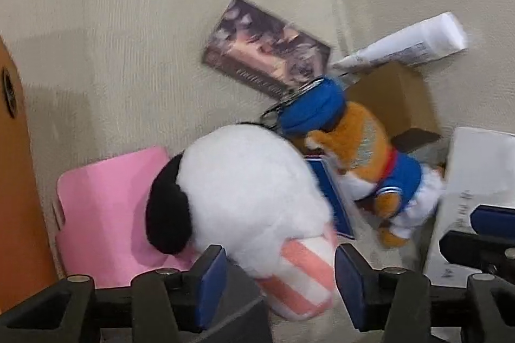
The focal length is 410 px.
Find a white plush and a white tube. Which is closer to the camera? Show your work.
White plush: at (252, 191), depth ≈ 18.1 cm
White tube: at (438, 37), depth ≈ 27.2 cm
Compare the depths: 18.1 < 27.2
Closer to the camera: white plush
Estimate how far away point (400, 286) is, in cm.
9.5
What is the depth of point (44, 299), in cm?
7.9
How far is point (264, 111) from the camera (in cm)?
29.1
